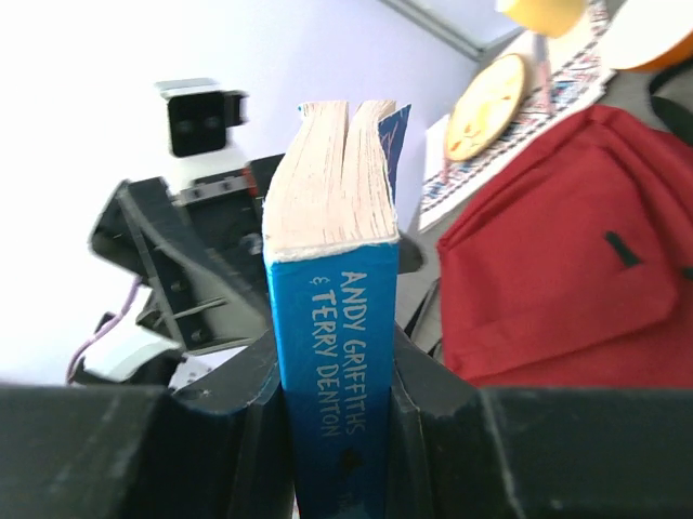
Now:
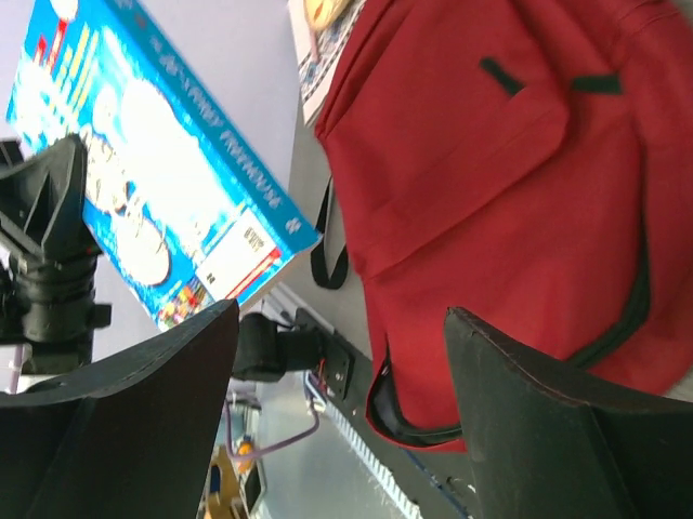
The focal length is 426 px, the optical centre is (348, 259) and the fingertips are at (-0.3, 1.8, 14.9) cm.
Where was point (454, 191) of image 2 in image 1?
[559, 329]
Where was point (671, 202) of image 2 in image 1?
out of view
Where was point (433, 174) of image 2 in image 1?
[542, 310]
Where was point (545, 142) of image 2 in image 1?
[651, 311]
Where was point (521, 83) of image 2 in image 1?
[638, 259]
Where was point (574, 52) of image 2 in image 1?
[688, 248]
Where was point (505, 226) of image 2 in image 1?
[602, 370]
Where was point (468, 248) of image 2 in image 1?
[562, 379]
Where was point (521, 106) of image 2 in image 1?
[635, 277]
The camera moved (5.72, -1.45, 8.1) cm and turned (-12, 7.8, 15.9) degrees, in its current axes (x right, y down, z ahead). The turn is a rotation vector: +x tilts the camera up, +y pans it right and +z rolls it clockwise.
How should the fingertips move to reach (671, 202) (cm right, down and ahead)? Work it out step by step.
Match in image 1: out of view, so can't triangulate
Estimated depth ≈ 20.7 cm
Right of the camera ≈ 16.0 cm
Down from the camera ≈ -2.8 cm
From the fingertips = (right, down, depth) - fingertips = (16.0, -2.8, 20.7) - (-0.3, 1.8, 14.9) = (16.3, -4.6, 5.8) cm
Is that point where the fingertips would close? no
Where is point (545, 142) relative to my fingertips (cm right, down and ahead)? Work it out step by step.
Match in image 1: (651, 311)
Lens distortion: small, but the point shifts too little to triangulate reliably
Estimated depth ≈ 27.4 cm
Right of the camera = (x - centre x) * depth / focal length = (545 - 348) * 27.4 / 426 = 12.7 cm
Down from the camera = (y - centre y) * depth / focal length = (142 - 259) * 27.4 / 426 = -7.5 cm
From the fingertips = (right, down, depth) - fingertips = (12.7, -7.5, 27.4) - (-0.3, 1.8, 14.9) = (13.0, -9.3, 12.5) cm
Is that point where the fingertips would close? no
